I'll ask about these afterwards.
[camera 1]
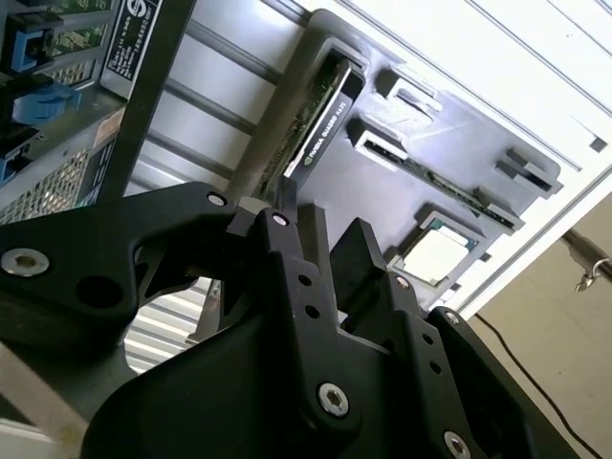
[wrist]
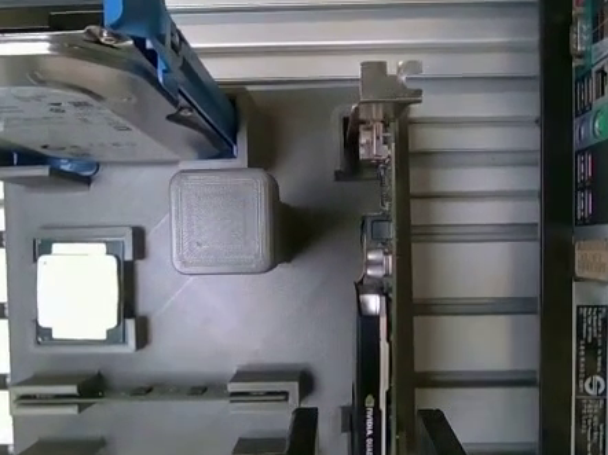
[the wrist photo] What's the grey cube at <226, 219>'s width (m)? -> 0.029 meters
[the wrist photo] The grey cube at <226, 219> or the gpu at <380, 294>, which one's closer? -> The grey cube
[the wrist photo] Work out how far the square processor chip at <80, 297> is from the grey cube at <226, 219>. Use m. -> 0.163 meters
